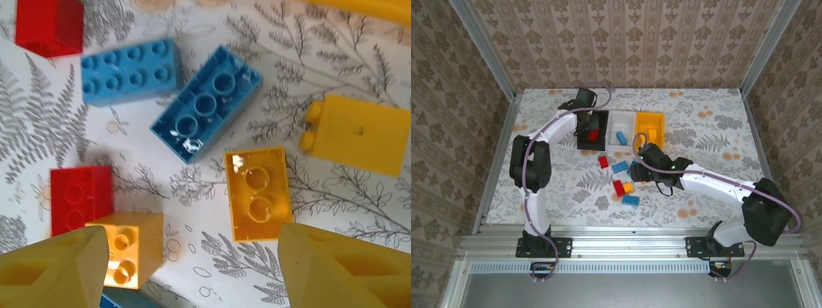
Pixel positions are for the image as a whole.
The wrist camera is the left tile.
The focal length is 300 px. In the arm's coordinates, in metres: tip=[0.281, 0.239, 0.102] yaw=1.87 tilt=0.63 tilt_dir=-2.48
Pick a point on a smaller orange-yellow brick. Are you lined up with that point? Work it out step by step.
Smaller orange-yellow brick: pixel (126, 247)
Where the gripper would land if lowered straight down: (224, 209)
Gap right in the picture: about -0.048 m
Gap up in the picture: about -0.018 m
Picture right, in the arm's axes = (cos(yaw), sin(yaw)) = (cos(1.87), sin(1.87)) = (-0.295, 0.956)
Picture up, in the arm's axes = (-sin(yaw), cos(yaw)) = (-0.956, -0.295)
Move = gap right * picture right + gap up * picture up = -0.048 * (-0.295, 0.956) + (-0.018) * (-0.956, -0.295) = (0.031, -0.041) m
New position = tip + move = (0.281, 0.239) + (0.031, -0.041) = (0.312, 0.198) m
Length of the move = sqrt(0.031^2 + (-0.041)^2) = 0.051 m
Lined up (within 0.02 m)? 0.051 >= 0.02, so no
